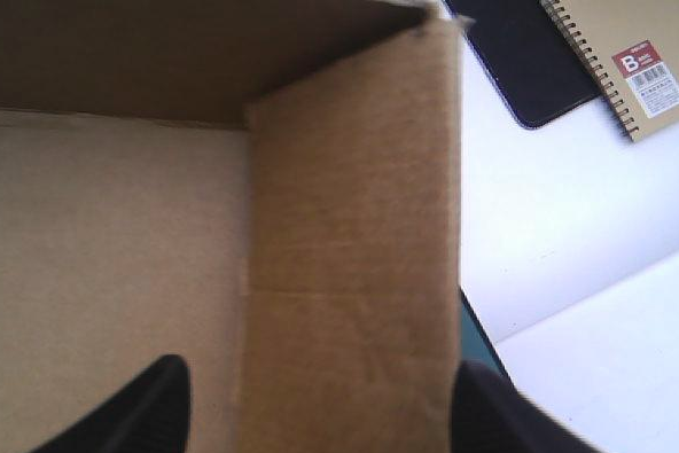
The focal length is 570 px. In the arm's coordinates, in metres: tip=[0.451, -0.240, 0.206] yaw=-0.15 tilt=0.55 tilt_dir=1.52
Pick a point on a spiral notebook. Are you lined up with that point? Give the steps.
Spiral notebook: pixel (625, 56)
Where the gripper would land: (334, 368)
Offset right in the picture: about 0.187 m
Offset up in the picture: about 0.205 m
Picture right, in the arm's axes = (cos(yaw), sin(yaw)) = (cos(-0.15), sin(-0.15)) = (0.989, -0.149)
Picture up, in the arm's axes = (-sin(yaw), cos(yaw)) = (0.149, 0.989)
Move = offset right * picture right + offset up * picture up = 0.187 * (0.989, -0.149) + 0.205 * (0.149, 0.989) = (0.215, 0.175) m
New position = tip + move = (0.451, -0.240) + (0.215, 0.175) = (0.666, -0.065) m
Distance to move = sqrt(0.215^2 + 0.175^2) = 0.277 m
Lined up (within 0.02 m)? 0.277 >= 0.02, so no
